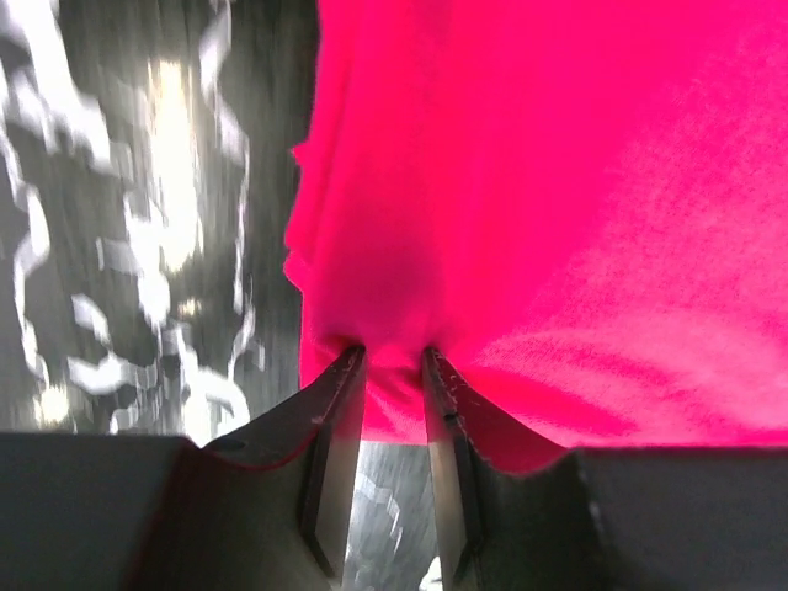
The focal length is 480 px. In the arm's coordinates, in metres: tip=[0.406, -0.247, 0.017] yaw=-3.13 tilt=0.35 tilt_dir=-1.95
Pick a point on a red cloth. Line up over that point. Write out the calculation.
Red cloth: at (543, 196)
Spot straight below the gripper: (389, 362)
Error right in the image ≈ 0.039 m
Error up in the image ≈ 0.054 m
Image right, in the arm's axes = (cos(yaw), sin(yaw)) = (cos(-3.13), sin(-3.13)) = (-1.000, -0.012)
Image up, in the arm's axes = (-sin(yaw), cos(yaw)) = (0.012, -1.000)
Move = error right * image right + error up * image up = 0.039 * (-1.000, -0.012) + 0.054 * (0.012, -1.000) = (-0.038, -0.054) m
Goal = tip + move = (0.406, -0.247) + (-0.038, -0.054) = (0.368, -0.301) m
Distance to move = sqrt((-0.038)^2 + (-0.054)^2) = 0.066 m
Lined up already (within 0.02 m)? 0.066 >= 0.02, so no
